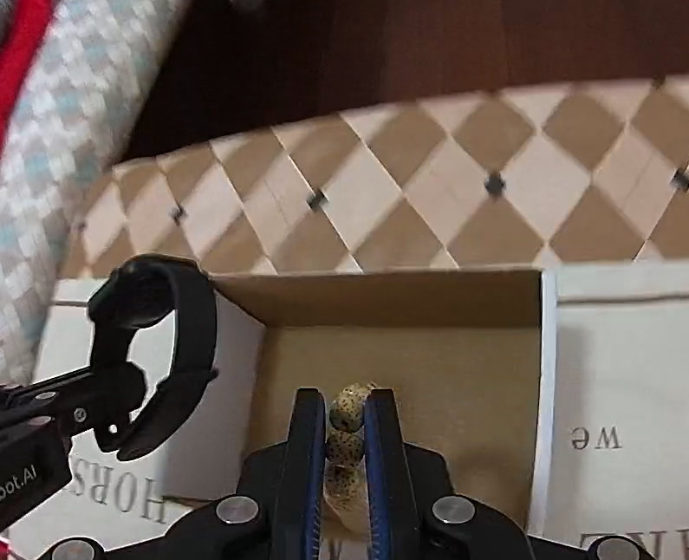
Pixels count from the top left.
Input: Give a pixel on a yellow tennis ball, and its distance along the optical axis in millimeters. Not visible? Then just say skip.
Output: skip
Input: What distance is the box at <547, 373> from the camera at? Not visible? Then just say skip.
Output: approx. 201 mm
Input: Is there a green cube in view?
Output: no
